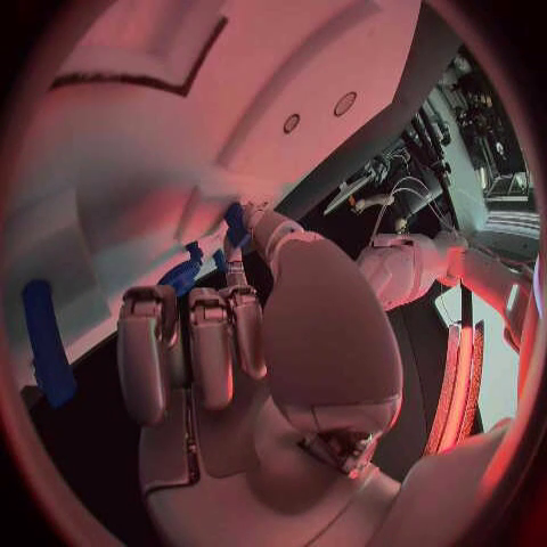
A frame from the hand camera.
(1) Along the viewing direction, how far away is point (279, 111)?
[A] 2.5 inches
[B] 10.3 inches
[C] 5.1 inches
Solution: A
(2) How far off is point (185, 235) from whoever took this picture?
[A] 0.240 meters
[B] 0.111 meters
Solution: B
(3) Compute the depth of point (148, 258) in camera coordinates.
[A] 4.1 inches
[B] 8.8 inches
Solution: A
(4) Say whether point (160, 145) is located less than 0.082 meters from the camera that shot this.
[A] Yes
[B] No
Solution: A
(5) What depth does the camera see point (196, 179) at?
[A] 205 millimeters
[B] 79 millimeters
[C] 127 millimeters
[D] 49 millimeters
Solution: B
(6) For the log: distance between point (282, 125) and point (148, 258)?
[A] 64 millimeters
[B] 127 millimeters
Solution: B
